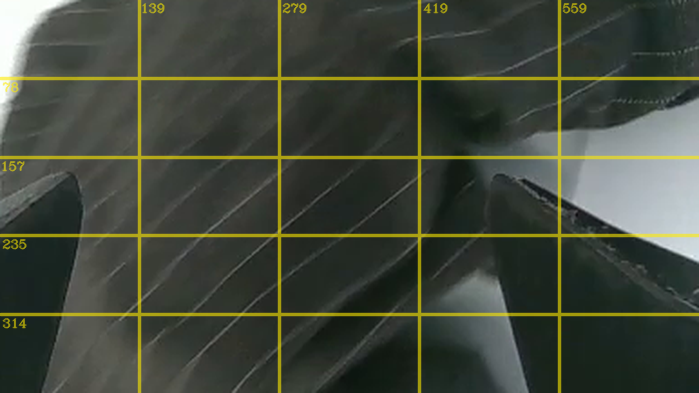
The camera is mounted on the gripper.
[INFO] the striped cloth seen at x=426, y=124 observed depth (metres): 0.18
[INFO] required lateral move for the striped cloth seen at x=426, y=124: right
